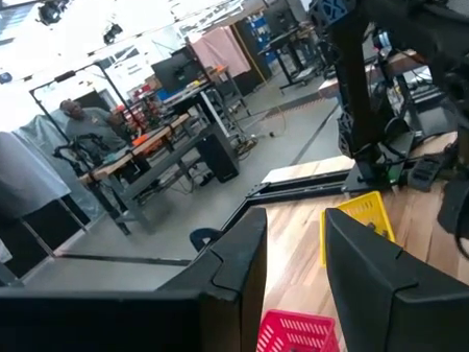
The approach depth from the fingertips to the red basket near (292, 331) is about 260mm.
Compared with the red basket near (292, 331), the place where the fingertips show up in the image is higher.
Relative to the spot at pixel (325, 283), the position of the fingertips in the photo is higher.
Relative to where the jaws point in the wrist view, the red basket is 314mm down.
